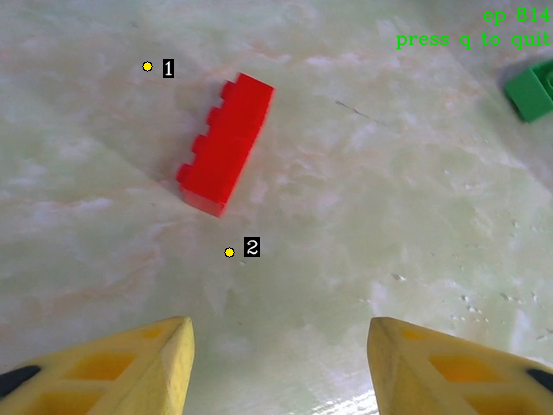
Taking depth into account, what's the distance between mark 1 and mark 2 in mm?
114 mm.
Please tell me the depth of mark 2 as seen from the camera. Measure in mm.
173 mm.
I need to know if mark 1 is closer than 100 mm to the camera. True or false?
False.
